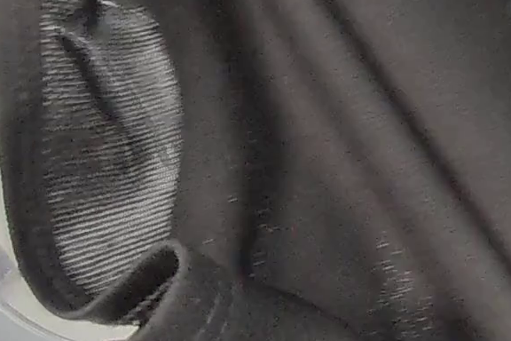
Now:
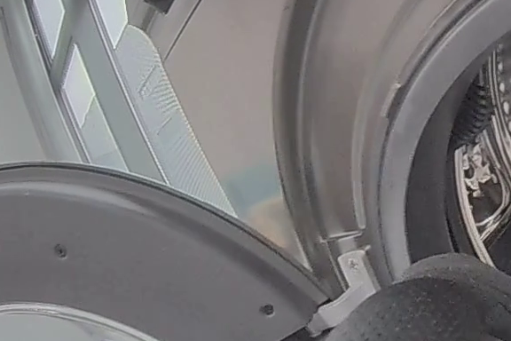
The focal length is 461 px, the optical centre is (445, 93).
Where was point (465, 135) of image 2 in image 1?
out of view
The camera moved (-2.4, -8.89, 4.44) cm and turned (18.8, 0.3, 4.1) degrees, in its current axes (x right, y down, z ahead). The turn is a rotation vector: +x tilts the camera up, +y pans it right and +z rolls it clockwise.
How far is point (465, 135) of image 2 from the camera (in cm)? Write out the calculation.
Match in image 1: out of view, so can't triangulate
Estimated depth ≈ 26.5 cm
